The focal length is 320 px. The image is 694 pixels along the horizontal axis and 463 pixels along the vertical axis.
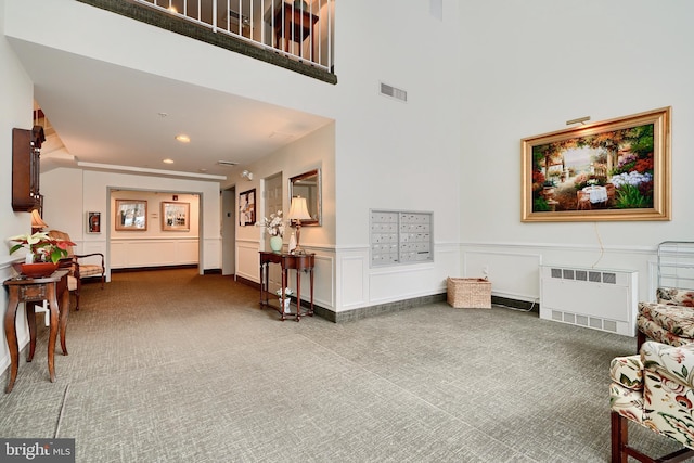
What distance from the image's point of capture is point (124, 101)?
341cm

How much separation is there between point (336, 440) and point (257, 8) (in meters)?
7.07

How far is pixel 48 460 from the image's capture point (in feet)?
5.18

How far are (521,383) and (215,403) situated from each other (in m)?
2.19

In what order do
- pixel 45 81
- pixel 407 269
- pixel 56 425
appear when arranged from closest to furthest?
pixel 56 425, pixel 45 81, pixel 407 269

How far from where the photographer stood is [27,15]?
7.92 feet

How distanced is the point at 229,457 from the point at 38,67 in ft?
11.5

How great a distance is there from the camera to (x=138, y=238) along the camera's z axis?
29.9 ft

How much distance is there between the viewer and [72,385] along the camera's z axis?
235cm

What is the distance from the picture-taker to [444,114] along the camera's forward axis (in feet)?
17.0

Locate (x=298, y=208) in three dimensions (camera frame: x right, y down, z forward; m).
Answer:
(-0.65, -0.31, 4.25)

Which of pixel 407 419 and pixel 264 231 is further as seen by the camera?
pixel 264 231

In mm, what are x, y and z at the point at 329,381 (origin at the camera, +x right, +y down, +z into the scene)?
(-136, 1140, 2414)

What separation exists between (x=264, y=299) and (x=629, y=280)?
16.1 ft

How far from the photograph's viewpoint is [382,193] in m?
4.41

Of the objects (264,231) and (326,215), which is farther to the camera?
(264,231)

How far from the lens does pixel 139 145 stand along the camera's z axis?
515cm

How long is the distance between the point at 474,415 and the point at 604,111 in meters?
4.01

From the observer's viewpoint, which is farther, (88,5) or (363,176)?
(363,176)

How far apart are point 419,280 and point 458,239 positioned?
1.13 metres

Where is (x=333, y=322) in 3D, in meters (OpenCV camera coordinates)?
(-0.17, 1.15, 3.98)

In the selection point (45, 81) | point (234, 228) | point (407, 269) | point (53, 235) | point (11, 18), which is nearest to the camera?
point (11, 18)

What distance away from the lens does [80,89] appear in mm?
3133
